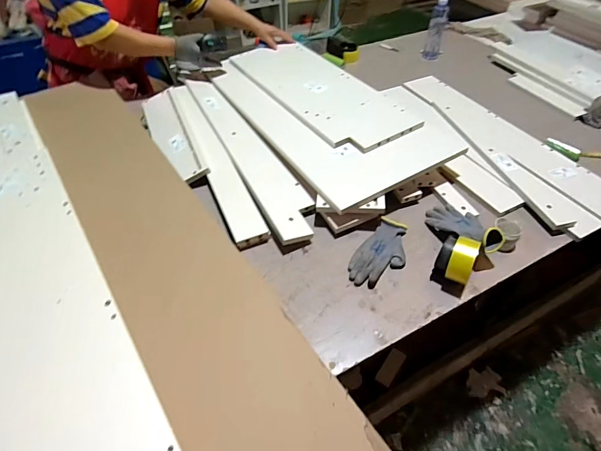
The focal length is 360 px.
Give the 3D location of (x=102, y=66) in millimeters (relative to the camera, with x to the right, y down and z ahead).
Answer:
(-666, -535, 1236)

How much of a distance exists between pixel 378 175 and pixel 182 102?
2.311ft

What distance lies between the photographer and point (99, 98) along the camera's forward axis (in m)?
1.193

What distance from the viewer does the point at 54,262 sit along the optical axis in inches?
26.26

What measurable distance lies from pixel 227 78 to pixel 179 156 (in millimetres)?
427

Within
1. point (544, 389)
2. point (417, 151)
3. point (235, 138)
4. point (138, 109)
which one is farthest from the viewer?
point (544, 389)

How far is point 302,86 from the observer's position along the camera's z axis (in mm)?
1196

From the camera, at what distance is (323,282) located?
80.2cm

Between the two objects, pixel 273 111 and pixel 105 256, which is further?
pixel 273 111

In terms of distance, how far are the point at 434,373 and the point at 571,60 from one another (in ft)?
4.409

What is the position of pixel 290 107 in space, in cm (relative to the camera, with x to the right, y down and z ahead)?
(-3.1, -36.1, 112.2)

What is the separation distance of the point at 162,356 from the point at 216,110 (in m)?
0.821

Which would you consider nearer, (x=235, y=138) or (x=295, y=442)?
(x=295, y=442)

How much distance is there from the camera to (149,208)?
2.707ft

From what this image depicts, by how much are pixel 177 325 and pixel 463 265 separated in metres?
0.557

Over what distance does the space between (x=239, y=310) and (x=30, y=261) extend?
390mm

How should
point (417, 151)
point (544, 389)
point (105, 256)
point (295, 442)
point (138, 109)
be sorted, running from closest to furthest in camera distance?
point (295, 442) < point (105, 256) < point (417, 151) < point (138, 109) < point (544, 389)

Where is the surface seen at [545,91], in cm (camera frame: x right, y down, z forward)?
(90.3, -49.5, 133.4)

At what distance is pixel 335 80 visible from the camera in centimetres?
118.1

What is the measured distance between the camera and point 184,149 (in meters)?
1.034

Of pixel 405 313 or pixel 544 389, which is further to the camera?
pixel 544 389

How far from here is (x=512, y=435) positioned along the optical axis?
4.070 feet

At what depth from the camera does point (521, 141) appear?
113.7 cm
